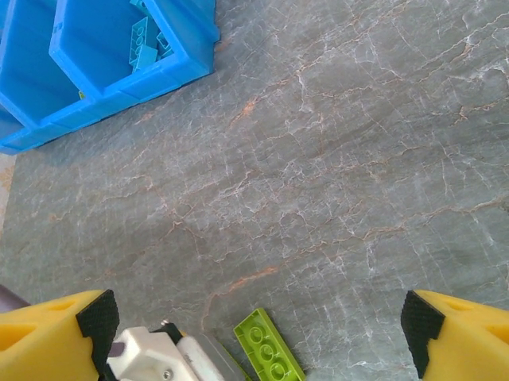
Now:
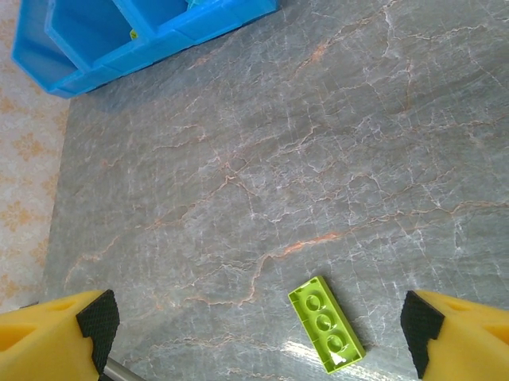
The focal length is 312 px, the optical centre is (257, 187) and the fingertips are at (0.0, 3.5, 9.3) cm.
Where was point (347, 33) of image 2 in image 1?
[270, 92]
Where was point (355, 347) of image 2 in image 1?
[296, 372]
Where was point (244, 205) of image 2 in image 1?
[191, 248]
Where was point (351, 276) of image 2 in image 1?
[288, 305]
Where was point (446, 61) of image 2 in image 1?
[347, 114]
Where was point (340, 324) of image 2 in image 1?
[281, 352]
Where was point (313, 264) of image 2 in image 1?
[255, 298]
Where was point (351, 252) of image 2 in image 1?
[287, 283]
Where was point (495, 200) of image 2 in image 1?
[393, 225]
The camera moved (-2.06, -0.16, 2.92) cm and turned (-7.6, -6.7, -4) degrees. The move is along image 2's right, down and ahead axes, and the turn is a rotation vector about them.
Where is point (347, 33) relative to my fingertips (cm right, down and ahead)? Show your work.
In image 1: (270, 92)
Lens distortion: small
Without the rotation = (270, 92) rotated by (7.6, 6.7, 4) degrees = (317, 45)
Disparity in x = 317 - 347 = -30 px
Pixels from centre = 317 - 257 = 60 px
Depth = (focal length * move right - pixels from centre * move ahead) / disparity = (312 * (-2.06) - 60 * 2.92) / (-30) = (-642.72 - 175.2) / (-30) = -817.92 / (-30) = 27.3 cm
Right of the camera: about 8.0 cm
Down from the camera: about -13.7 cm
From the fingertips = (right, down, depth) - fingertips = (8.0, -13.7, 27.3) - (0.0, 3.5, 9.3) = (8.0, -17.2, 18.0) cm
Between the fingers? no
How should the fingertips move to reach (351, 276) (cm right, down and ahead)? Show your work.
In image 1: (288, 305)
Lens distortion: small
Without the rotation = (288, 305) rotated by (7.6, 6.7, 4) degrees = (317, 264)
Disparity in x = 317 - 351 = -34 px
Pixels from centre = 317 - 257 = 60 px
Depth = (focal length * move right - pixels from centre * move ahead) / disparity = (312 * (-2.06) - 60 * 2.92) / (-34) = (-642.72 - 175.2) / (-34) = -817.92 / (-34) = 24.1 cm
Right of the camera = (x - centre x) * depth / focal length = (351 - 257) * 24.1 / 312 = 7.3 cm
Down from the camera = (y - centre y) * depth / focal length = (276 - 187) * 24.1 / 312 = 6.9 cm
From the fingertips = (right, down, depth) - fingertips = (7.3, 6.9, 24.1) - (0.0, 3.5, 9.3) = (7.3, 3.4, 14.8) cm
Between the fingers? no
